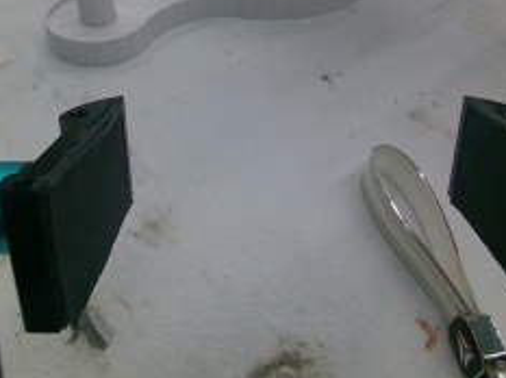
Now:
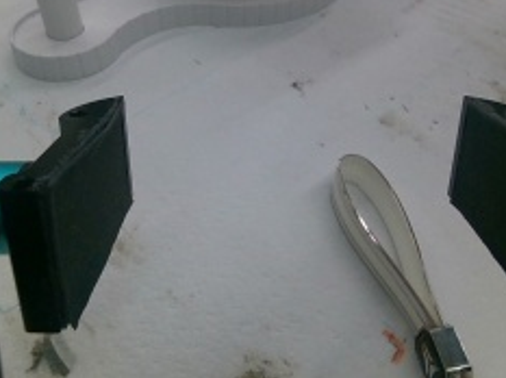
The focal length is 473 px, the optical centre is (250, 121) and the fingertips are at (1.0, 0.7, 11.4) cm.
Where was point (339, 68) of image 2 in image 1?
[369, 63]
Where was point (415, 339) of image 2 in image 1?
[449, 327]
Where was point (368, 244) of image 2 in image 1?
[402, 233]
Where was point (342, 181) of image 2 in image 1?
[374, 171]
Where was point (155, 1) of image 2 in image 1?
out of view
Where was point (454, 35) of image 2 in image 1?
[483, 35]
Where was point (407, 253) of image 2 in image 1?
[440, 243]
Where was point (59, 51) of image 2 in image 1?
[93, 36]
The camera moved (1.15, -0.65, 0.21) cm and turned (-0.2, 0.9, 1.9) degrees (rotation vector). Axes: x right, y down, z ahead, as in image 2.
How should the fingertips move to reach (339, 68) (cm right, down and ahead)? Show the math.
In image 1: (369, 63)
Lens distortion: small
With the camera's turn undone = (369, 63) rotated by (0.2, -0.9, -1.9) degrees = (359, 58)
Parallax in x = 359 - 339 = 20 px
Pixels from centre = 359 - 250 = 109 px
Depth = (focal length · move right - pixels from centre · move ahead) / parallax = (473 · 1.15 - 109 · 0.21) / 20 = (543.95 - 22.89) / 20 = 521.06 / 20 = 26.1 cm
Right of the camera = (x - centre x) · depth / focal length = (339 - 250) · 26.1 / 473 = 4.9 cm
Down from the camera = (y - centre y) · depth / focal length = (68 - 121) · 26.1 / 473 = -2.9 cm
From the fingertips = (right, down, depth) - fingertips = (4.9, -2.9, 26.1) - (1.0, 0.7, 11.4) = (3.9, -3.6, 14.7) cm
Between the fingers? no
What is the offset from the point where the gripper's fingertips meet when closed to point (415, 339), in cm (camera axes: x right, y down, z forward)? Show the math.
In image 1: (449, 327)
Lens distortion: small
With the camera's turn undone = (449, 327) rotated by (0.2, -0.9, -1.9) degrees = (447, 317)
Parallax in x = 447 - 415 = 32 px
Pixels from centre = 447 - 250 = 197 px
Depth = (focal length · move right - pixels from centre · move ahead) / parallax = (473 · 1.15 - 197 · 0.21) / 32 = (543.95 - 41.37) / 32 = 502.58 / 32 = 15.7 cm
Right of the camera = (x - centre x) · depth / focal length = (415 - 250) · 15.7 / 473 = 5.5 cm
Down from the camera = (y - centre y) · depth / focal length = (339 - 121) · 15.7 / 473 = 7.2 cm
From the fingertips = (right, down, depth) - fingertips = (5.5, 7.2, 15.7) - (1.0, 0.7, 11.4) = (4.5, 6.5, 4.3) cm
Between the fingers? no
